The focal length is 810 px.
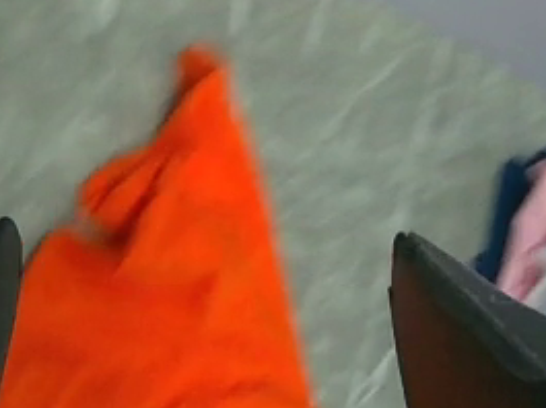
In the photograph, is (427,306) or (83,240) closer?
(427,306)

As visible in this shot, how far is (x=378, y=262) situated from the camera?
2.016ft

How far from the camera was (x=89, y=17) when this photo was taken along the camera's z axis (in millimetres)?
414

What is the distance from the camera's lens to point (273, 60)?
519mm

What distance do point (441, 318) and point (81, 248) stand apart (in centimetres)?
31.8

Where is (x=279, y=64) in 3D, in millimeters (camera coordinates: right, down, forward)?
(4, -91, 522)

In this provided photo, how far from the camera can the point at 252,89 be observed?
19.91 inches

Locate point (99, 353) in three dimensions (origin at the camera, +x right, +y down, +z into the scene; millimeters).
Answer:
(-88, 75, 410)

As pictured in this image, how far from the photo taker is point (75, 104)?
411 mm

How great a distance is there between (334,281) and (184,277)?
0.504 ft

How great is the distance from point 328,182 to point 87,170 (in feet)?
0.657

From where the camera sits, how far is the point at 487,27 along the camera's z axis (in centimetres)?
63.9

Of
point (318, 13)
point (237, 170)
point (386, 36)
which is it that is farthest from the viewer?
point (386, 36)

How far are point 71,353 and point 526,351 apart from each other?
0.339 meters

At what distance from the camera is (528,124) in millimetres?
786

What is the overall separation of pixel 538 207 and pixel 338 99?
9.40 inches

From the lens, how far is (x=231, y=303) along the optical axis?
47.5 centimetres

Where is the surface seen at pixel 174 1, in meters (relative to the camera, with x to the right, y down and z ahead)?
(-0.057, -0.117, 0.456)

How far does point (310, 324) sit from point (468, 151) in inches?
9.55

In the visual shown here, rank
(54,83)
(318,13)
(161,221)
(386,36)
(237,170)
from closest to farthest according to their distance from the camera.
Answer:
(54,83), (161,221), (237,170), (318,13), (386,36)

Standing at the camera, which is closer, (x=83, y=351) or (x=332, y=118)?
(x=83, y=351)

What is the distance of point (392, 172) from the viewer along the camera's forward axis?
0.623 meters

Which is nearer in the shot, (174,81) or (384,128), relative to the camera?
(174,81)
